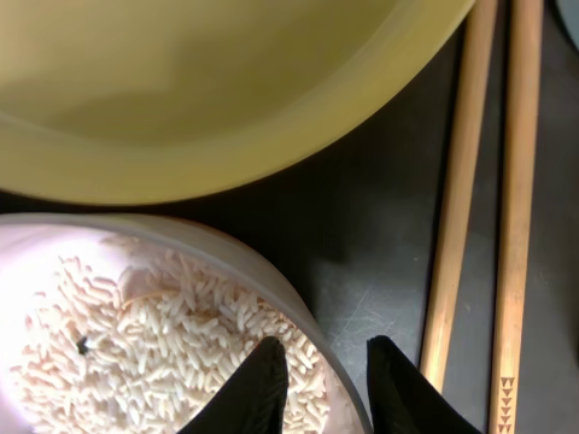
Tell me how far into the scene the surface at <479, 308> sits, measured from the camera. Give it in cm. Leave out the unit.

12.0

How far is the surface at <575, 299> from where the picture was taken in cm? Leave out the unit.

11.8

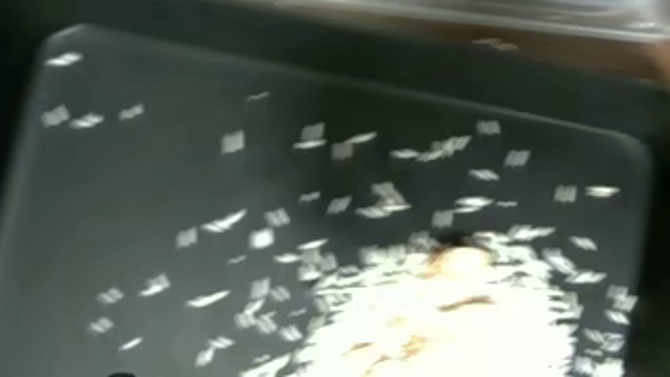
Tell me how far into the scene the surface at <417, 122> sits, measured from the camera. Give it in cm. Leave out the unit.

24.5

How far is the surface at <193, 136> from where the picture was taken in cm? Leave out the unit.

25.0

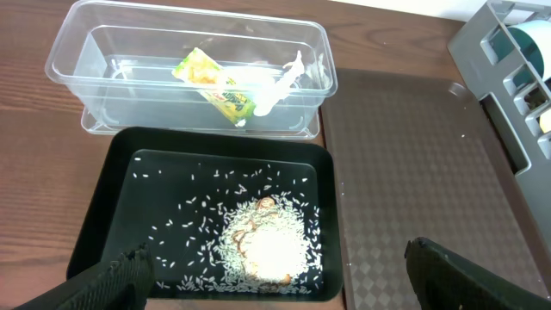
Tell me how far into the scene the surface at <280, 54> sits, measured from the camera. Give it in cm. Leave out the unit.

42.9

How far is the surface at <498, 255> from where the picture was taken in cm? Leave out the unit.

37.9

